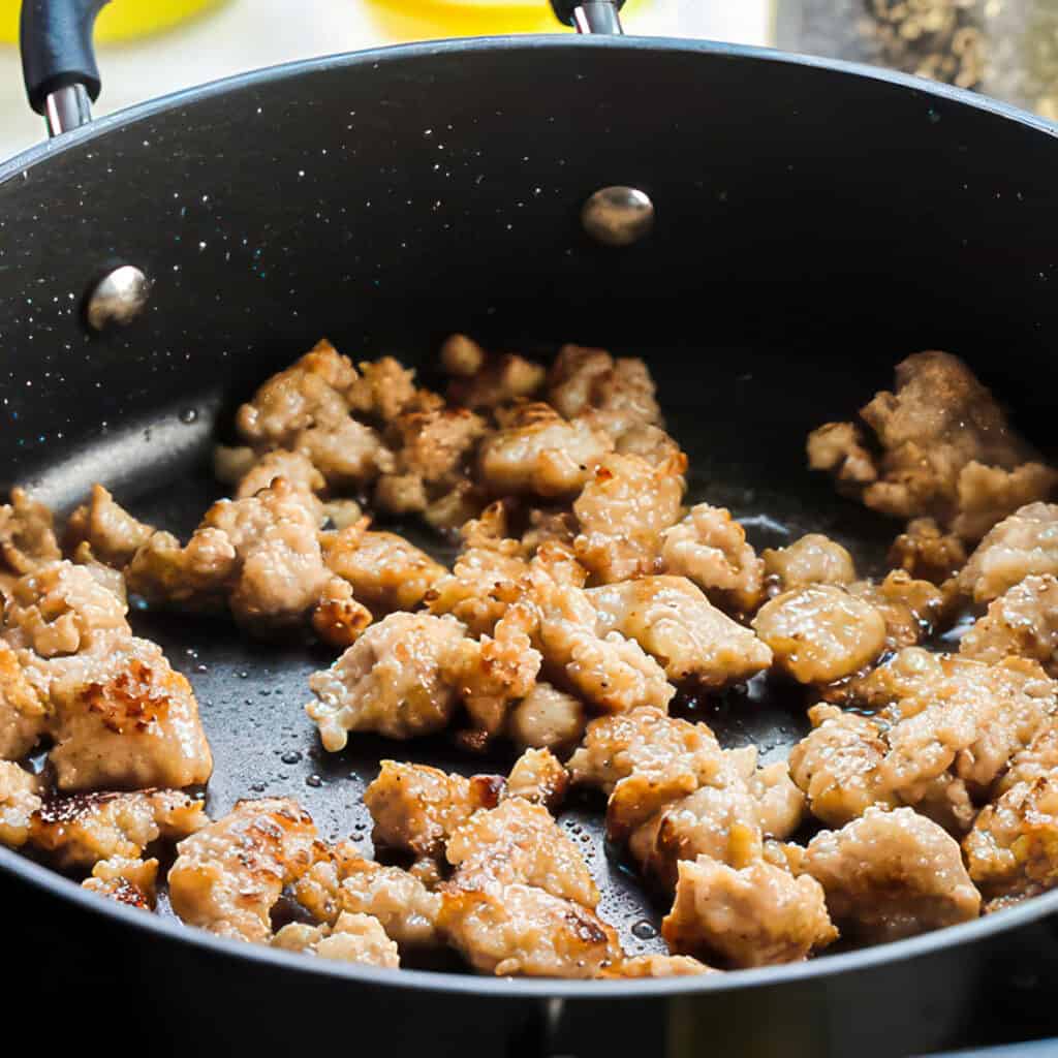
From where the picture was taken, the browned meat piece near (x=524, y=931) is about 44cm away.
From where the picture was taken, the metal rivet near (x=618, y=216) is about 58cm away.
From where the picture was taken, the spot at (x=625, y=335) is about 59cm away.
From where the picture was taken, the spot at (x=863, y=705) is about 51cm away.
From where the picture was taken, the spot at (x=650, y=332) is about 59cm away.
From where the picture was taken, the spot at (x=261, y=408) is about 56cm away.
